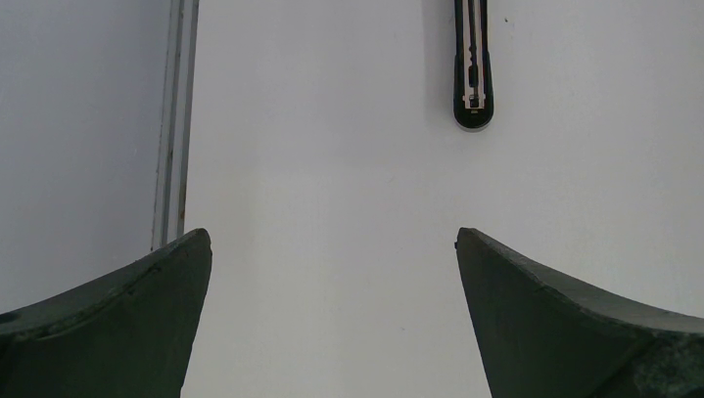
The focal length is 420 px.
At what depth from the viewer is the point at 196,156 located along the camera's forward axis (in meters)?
0.381

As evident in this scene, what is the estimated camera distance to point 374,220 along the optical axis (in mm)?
332

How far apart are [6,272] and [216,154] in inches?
6.90

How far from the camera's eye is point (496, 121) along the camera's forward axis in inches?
12.69

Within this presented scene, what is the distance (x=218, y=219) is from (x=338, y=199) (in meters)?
0.109

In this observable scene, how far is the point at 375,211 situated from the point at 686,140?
8.61 inches

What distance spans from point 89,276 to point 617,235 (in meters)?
0.412

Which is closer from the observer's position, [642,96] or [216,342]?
[642,96]

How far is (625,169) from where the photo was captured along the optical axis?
0.296 meters

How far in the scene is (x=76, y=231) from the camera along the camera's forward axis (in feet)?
1.119

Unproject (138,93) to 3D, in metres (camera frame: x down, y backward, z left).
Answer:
(-0.105, -0.409, 0.212)

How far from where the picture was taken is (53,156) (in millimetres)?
321

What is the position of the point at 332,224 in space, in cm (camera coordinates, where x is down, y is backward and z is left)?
(2.0, -34.0, 1.6)

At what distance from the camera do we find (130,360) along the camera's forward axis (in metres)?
0.091

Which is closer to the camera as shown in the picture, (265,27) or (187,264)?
(187,264)

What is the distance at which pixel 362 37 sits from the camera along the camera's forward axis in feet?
1.183

